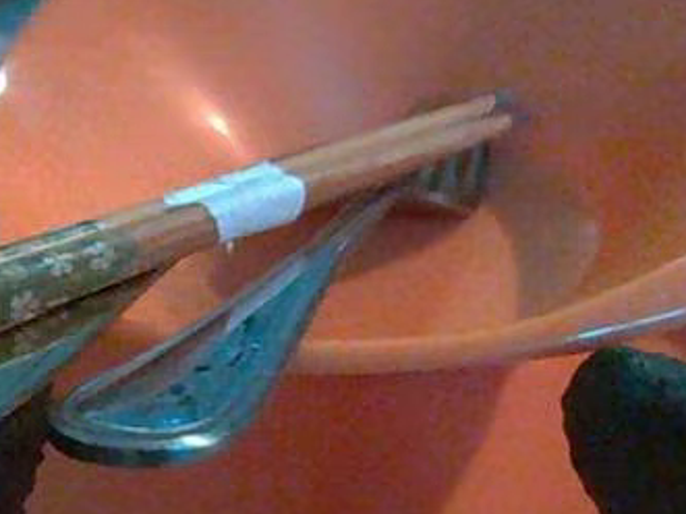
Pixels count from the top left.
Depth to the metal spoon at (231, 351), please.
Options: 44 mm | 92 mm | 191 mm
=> 92 mm
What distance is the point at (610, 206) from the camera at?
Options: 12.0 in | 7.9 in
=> 7.9 in
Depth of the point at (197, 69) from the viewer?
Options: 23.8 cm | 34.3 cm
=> 23.8 cm
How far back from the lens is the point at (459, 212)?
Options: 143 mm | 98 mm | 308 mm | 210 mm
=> 210 mm
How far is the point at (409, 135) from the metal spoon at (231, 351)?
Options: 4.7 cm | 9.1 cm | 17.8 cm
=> 9.1 cm
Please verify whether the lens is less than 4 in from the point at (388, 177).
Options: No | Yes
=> No
